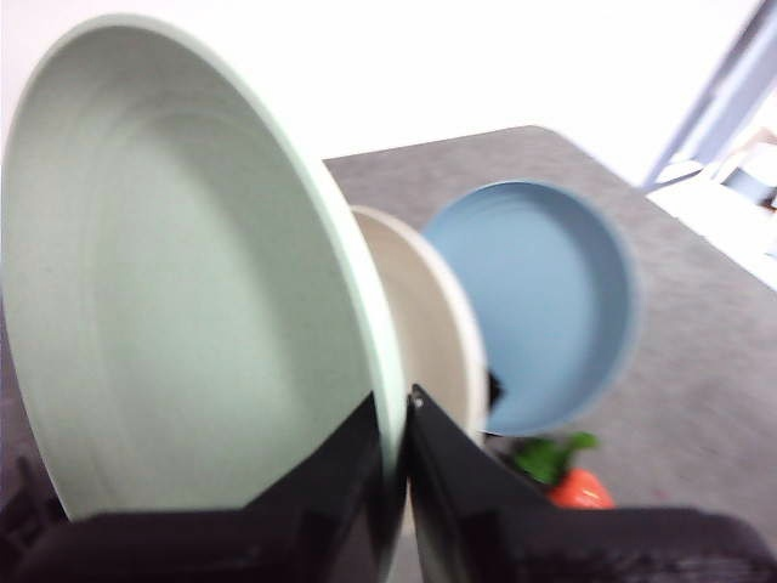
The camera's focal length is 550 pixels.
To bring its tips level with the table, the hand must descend 28.4 centimetres.
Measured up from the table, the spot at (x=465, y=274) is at 9.3 centimetres.
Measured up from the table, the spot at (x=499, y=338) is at 7.5 centimetres.
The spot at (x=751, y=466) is 0.0 centimetres above the table.
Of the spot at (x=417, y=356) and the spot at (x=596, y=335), the spot at (x=417, y=356) is higher.
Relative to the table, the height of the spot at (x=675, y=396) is 0.0 centimetres.
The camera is 38.7 centimetres above the table.
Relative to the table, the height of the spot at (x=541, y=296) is 11.6 centimetres.
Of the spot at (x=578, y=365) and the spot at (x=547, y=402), the spot at (x=578, y=365) is higher.
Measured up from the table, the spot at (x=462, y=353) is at 18.7 centimetres.
